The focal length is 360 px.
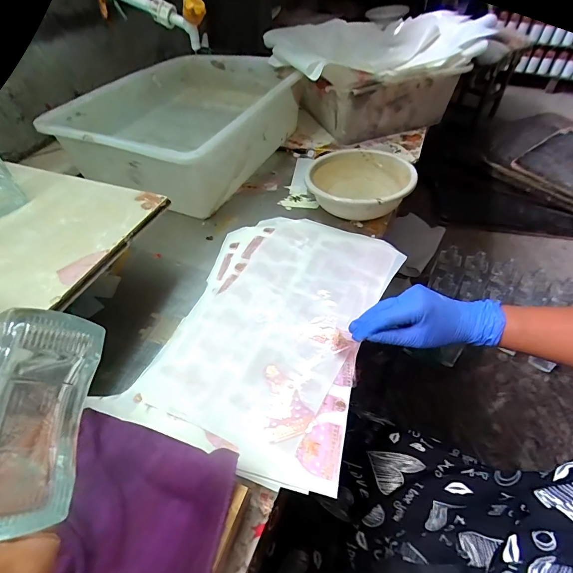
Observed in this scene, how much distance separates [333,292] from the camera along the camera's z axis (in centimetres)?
53.1

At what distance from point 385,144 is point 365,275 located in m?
0.427

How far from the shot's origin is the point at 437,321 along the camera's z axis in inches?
16.30

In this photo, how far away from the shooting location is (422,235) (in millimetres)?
1543

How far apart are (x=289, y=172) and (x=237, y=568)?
68.5 cm

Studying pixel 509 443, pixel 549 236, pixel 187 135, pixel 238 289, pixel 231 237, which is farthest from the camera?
pixel 549 236

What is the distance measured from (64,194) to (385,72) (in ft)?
2.090

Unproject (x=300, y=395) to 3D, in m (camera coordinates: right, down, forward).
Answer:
(0.017, 0.129, 0.426)

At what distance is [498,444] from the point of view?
2.796ft

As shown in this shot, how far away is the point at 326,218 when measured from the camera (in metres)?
0.657

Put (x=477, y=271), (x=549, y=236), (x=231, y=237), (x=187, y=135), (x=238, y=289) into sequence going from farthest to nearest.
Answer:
(x=549, y=236), (x=477, y=271), (x=187, y=135), (x=231, y=237), (x=238, y=289)

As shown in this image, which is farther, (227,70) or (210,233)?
(227,70)

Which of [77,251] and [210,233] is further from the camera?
[210,233]

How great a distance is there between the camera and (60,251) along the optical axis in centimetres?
44.0

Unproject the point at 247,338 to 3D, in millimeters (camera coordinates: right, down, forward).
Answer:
(-53, 70, 485)

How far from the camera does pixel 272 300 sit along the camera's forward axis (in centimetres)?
52.1

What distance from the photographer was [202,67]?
0.894 meters

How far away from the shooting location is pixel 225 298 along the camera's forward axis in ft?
1.776

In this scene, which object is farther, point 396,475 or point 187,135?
point 187,135

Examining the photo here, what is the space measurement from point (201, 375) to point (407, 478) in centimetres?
28.9

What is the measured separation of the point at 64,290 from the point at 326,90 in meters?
0.643

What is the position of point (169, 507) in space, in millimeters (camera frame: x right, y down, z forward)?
(-102, 194, 317)

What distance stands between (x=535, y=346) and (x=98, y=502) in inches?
18.30
